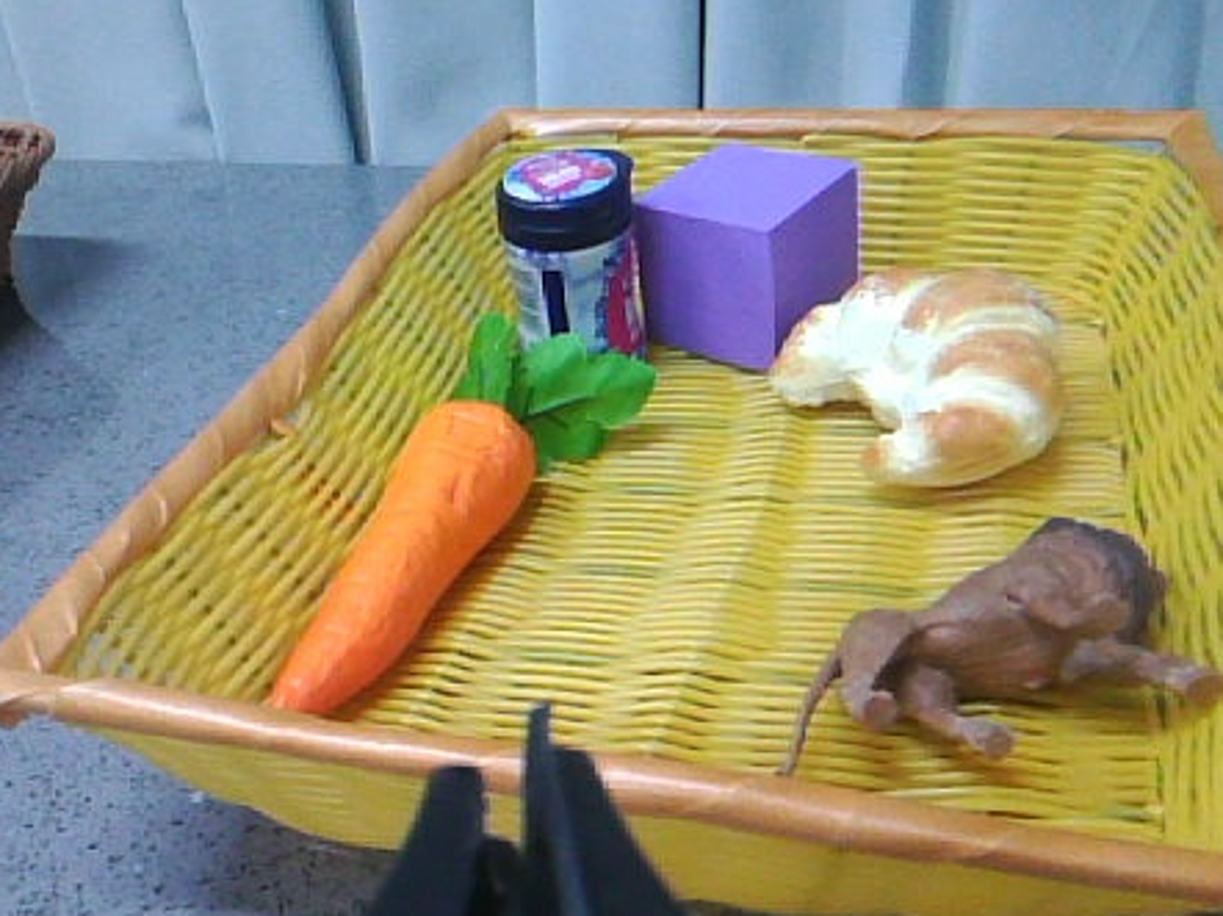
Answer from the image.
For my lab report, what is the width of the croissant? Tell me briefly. It's about 9.5 cm across.
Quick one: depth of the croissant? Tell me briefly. 43.8 cm from the camera.
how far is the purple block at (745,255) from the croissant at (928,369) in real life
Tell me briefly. Straight line: 8.2 cm.
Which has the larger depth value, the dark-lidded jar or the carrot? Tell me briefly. The dark-lidded jar sits farther back.
